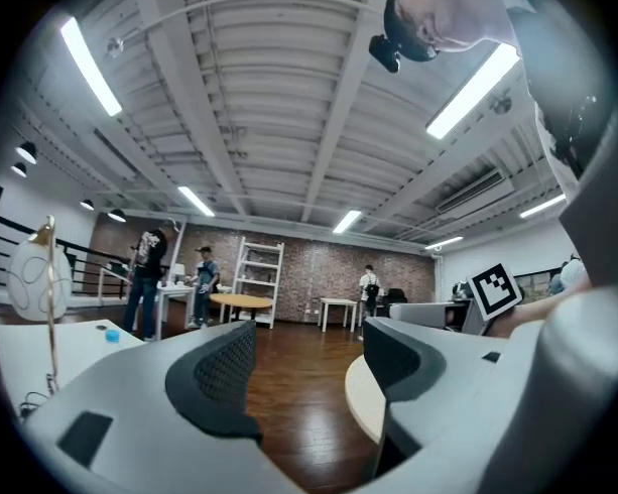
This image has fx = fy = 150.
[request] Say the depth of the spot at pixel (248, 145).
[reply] The spot at pixel (248, 145) sits about 6.6 feet away.
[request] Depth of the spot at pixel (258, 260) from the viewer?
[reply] Approximately 13.7 feet.
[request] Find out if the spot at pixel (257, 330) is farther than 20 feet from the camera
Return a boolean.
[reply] false
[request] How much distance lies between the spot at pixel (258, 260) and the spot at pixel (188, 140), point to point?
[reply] About 10.6 feet apart.
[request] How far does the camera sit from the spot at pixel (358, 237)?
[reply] The spot at pixel (358, 237) sits about 15.6 feet away.
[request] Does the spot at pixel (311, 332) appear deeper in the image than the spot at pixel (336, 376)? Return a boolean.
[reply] true
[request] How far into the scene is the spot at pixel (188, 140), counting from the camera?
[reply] It's roughly 5.8 feet from the lens.
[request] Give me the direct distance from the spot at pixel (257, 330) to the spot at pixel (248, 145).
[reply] Close to 11.7 feet.
